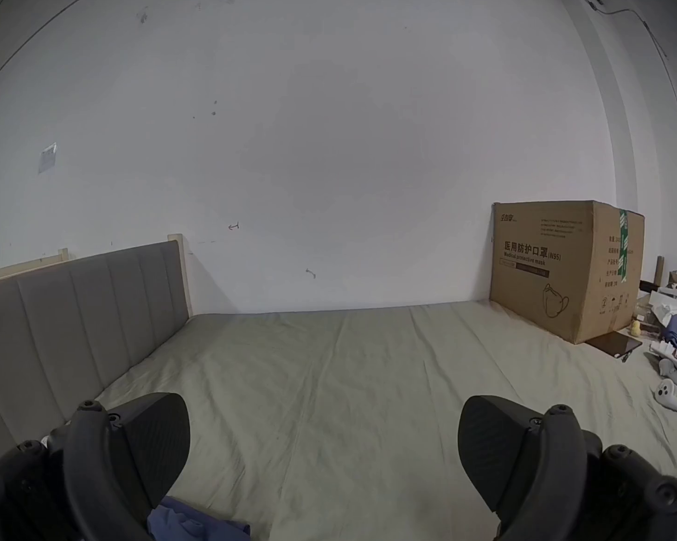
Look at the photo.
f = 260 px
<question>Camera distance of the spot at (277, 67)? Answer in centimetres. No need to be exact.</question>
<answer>96 centimetres</answer>
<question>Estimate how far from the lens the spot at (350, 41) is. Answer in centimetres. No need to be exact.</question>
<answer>96 centimetres</answer>
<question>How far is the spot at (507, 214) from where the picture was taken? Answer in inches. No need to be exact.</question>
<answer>43 inches</answer>
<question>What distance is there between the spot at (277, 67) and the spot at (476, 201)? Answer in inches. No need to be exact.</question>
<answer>45 inches</answer>
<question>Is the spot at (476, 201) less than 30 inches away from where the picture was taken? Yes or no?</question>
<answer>No</answer>
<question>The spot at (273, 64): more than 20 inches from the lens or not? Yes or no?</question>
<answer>Yes</answer>
